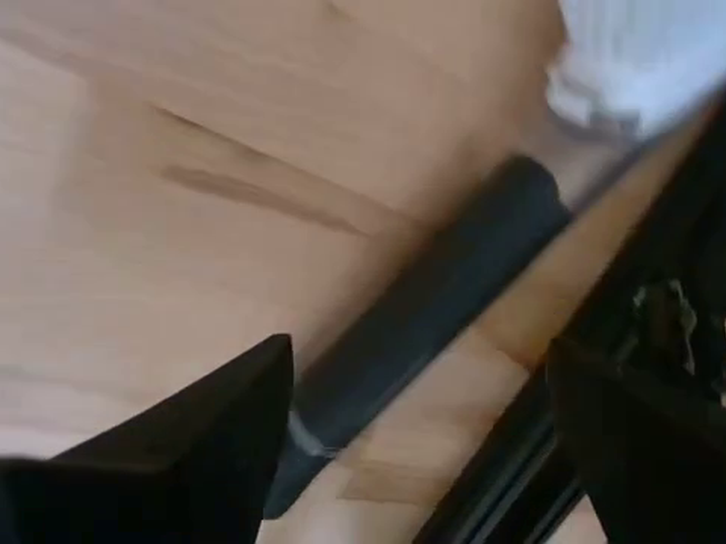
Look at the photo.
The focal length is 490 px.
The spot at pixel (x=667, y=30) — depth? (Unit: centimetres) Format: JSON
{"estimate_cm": 13.9}
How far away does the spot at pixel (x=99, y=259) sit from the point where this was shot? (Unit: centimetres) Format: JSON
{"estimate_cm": 15.6}
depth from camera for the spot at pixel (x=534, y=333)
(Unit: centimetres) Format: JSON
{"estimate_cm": 22.7}
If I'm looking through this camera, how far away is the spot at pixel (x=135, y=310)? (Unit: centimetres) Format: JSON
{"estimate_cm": 16.7}
